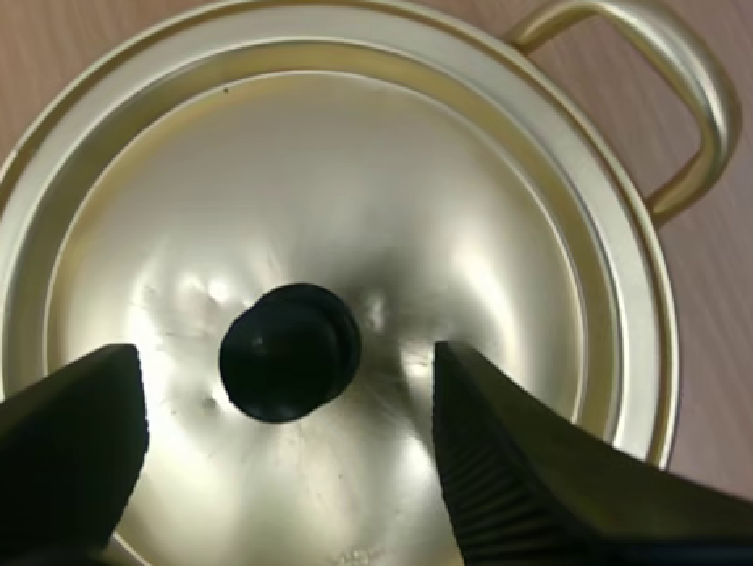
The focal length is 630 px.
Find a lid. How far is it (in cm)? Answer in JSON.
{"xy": [353, 144], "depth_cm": 15.4}
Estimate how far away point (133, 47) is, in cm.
15.5
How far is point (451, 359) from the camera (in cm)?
10.9
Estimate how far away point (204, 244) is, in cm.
15.4
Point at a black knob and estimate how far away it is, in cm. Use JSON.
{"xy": [288, 354], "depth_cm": 12.0}
